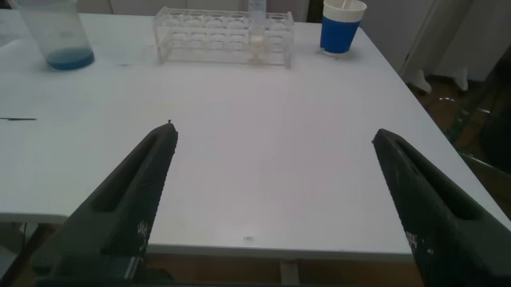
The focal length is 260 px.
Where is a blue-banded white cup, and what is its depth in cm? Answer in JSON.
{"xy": [343, 11], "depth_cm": 44.6}
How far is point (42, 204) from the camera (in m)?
0.255
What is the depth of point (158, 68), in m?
0.455
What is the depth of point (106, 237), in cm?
6.6
